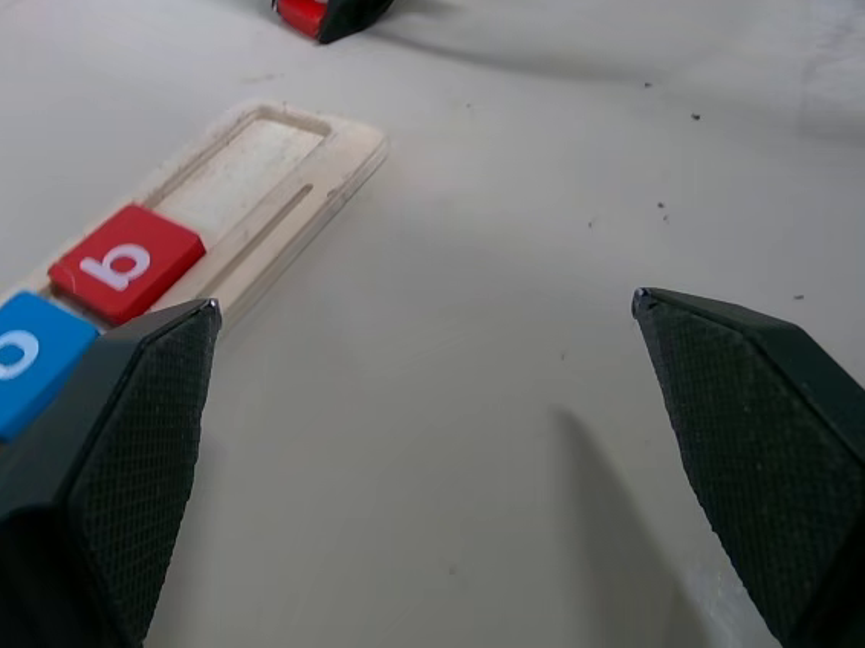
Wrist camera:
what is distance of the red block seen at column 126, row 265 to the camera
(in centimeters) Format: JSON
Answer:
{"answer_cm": 15.3}
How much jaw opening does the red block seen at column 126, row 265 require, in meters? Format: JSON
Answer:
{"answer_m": 0.031}
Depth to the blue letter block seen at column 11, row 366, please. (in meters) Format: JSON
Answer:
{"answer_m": 0.136}
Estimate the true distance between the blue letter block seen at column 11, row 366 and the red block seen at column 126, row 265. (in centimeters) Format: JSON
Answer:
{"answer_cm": 3.5}
